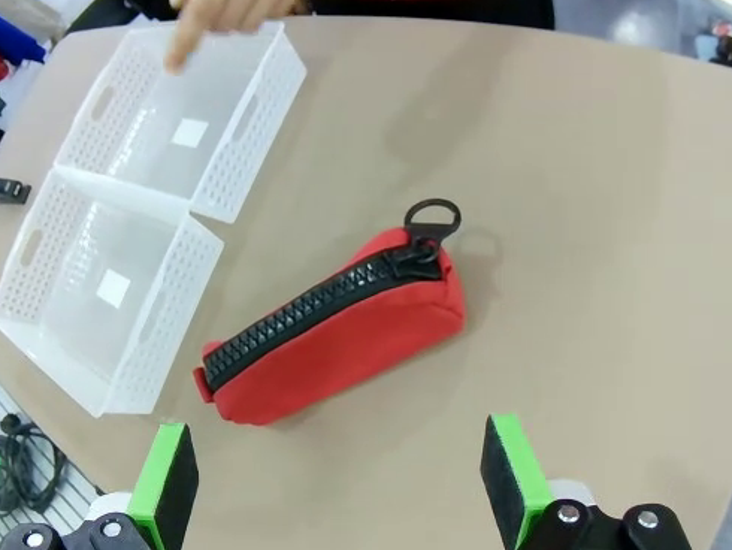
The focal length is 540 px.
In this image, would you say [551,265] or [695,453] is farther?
[551,265]

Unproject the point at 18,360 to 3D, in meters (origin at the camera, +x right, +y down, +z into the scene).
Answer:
(-0.476, 0.119, 0.636)

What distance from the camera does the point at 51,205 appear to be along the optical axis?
61.6 cm

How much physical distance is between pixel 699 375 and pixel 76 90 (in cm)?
94.4

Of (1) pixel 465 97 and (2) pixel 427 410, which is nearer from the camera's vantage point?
(2) pixel 427 410

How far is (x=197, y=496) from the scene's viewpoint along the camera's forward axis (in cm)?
46.0

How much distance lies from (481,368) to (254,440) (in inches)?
8.15

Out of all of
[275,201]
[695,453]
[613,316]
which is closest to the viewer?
[695,453]

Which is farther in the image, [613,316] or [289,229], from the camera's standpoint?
[289,229]

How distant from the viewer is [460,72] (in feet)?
1.624

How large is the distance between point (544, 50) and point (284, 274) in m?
0.326

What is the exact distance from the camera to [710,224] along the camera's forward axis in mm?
362

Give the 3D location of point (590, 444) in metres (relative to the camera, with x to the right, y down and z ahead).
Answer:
(0.161, 0.119, 0.352)

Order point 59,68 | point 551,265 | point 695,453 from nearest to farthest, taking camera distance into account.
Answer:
point 695,453, point 551,265, point 59,68

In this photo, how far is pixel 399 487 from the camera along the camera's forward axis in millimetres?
396

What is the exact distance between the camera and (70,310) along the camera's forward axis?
2.015ft

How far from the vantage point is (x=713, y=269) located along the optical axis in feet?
1.153

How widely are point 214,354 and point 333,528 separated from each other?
0.560ft

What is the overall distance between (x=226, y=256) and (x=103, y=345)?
0.625 feet

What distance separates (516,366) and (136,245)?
44.2 centimetres

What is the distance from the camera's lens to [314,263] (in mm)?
491

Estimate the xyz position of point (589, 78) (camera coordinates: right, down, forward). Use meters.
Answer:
(0.203, -0.175, 0.440)

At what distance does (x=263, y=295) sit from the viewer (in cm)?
50.3
